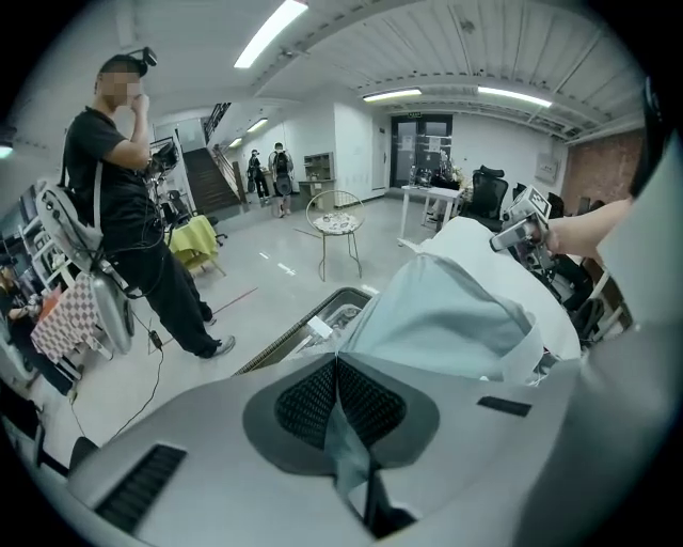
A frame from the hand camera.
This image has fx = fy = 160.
<question>Of the two, pixel x=426, y=165 and pixel x=225, y=234, which is closest to the camera?</question>
<answer>pixel x=225, y=234</answer>
<question>the depth at pixel x=271, y=247 in metres? Digits only.</question>
<answer>2.24</answer>
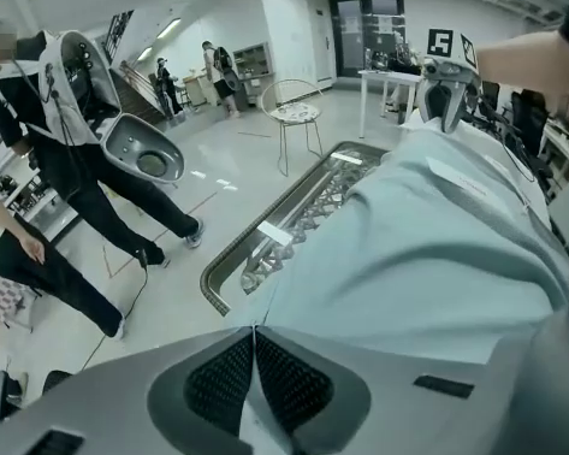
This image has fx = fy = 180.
<question>Of the two, pixel x=277, y=126 and pixel x=336, y=88, which is closest to the camera?</question>
<answer>pixel x=277, y=126</answer>
<question>the depth at pixel x=264, y=218 in metres? Digits only.</question>
<answer>0.39</answer>
